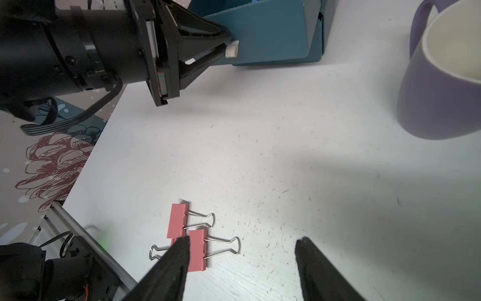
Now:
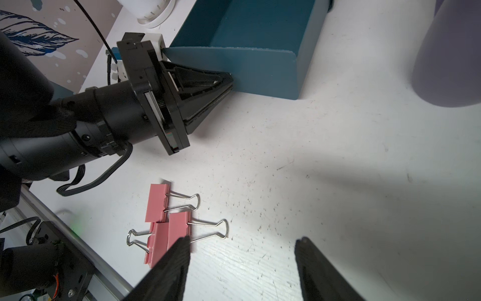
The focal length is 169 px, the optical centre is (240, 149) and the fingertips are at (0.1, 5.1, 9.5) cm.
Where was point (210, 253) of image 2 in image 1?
[224, 268]
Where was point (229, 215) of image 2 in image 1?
[241, 233]
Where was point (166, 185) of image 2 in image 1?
[185, 205]
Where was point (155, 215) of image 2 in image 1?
[175, 232]
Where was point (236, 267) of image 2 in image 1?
[248, 282]
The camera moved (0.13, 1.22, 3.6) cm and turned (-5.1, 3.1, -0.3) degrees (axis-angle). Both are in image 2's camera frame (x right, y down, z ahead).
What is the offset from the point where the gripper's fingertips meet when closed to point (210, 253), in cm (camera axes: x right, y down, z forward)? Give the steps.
Match in image 1: (224, 268)
Lens distortion: small
With the camera's turn undone = (224, 268) rotated by (5.1, -3.1, 0.3) degrees = (215, 247)
Disparity in y = 247 - 253 = -6 px, too small to triangulate
Depth by eye ≈ 21.2 cm
Right of the camera ≈ -3.8 cm
Down from the camera ≈ 12.2 cm
From the fingertips = (right, down, depth) - fingertips = (-3.8, 12.2, 21.2) - (0.1, 5.1, 9.5) = (-3.9, 7.1, 11.7) cm
Would closing now pinch that exact spot? no
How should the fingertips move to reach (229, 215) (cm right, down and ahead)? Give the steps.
Match in image 1: (241, 233)
Lens distortion: small
With the camera's turn undone = (241, 233) rotated by (5.1, -3.1, 0.3) degrees = (232, 215)
Disparity in x = 232 - 229 = 3 px, too small to triangulate
Depth by eye ≈ 21.7 cm
Right of the camera ≈ -1.5 cm
Down from the camera ≈ 7.9 cm
From the fingertips = (right, down, depth) - fingertips = (-1.5, 7.9, 21.7) - (0.1, 5.1, 9.5) = (-1.6, 2.8, 12.2) cm
Would closing now pinch that exact spot? no
